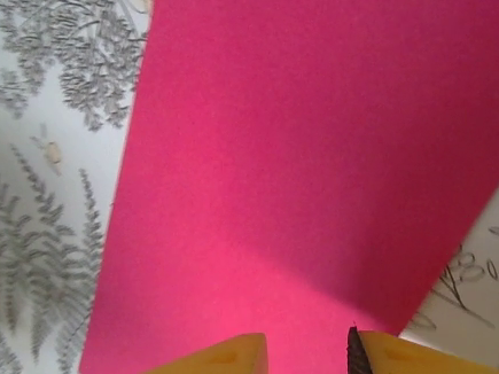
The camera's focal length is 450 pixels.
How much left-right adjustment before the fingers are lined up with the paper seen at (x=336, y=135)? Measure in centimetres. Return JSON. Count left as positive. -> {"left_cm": -0.6}
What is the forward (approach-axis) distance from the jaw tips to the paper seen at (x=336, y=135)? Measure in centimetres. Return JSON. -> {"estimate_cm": 2.4}
